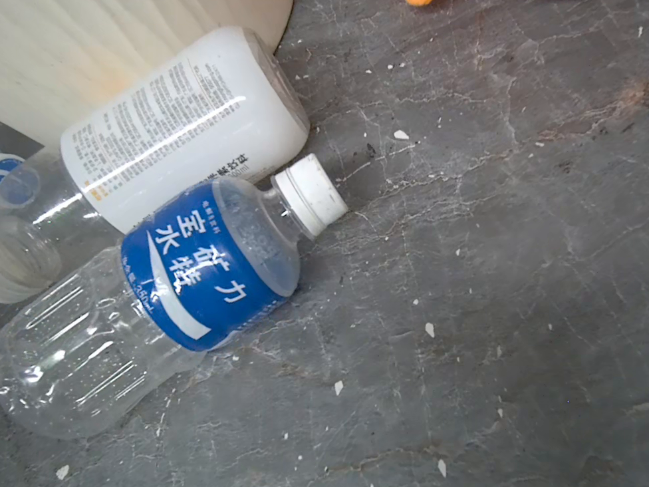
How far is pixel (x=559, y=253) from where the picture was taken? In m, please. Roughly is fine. around 0.19 metres
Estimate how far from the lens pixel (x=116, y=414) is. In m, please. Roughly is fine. around 0.26 metres
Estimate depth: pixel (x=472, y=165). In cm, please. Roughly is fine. around 22 centimetres
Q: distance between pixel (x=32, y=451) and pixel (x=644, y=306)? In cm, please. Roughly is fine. around 32 centimetres
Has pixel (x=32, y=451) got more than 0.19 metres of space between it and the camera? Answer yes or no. yes
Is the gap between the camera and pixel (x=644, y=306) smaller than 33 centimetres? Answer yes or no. yes
